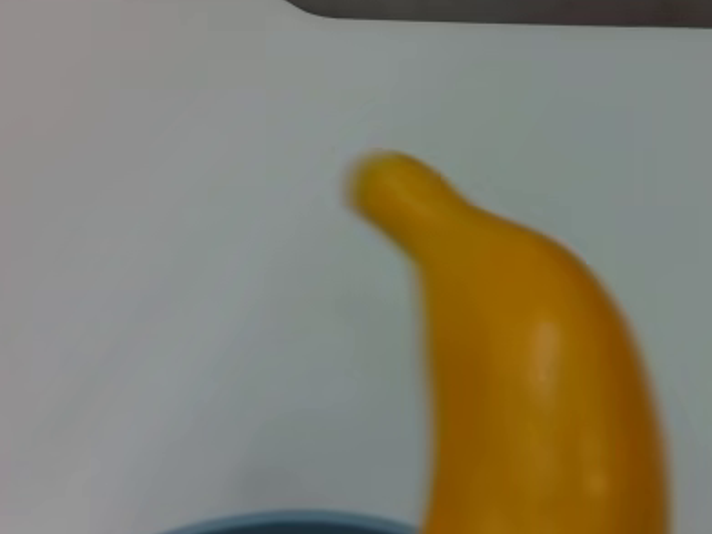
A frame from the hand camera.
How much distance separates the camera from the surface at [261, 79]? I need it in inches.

19.8 in

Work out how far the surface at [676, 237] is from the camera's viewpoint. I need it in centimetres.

36.1 cm

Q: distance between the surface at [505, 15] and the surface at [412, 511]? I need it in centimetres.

30.8 cm

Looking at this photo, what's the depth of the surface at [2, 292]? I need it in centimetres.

41.5 cm

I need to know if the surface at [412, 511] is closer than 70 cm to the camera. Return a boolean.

true

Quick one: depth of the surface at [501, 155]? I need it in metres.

0.418 m

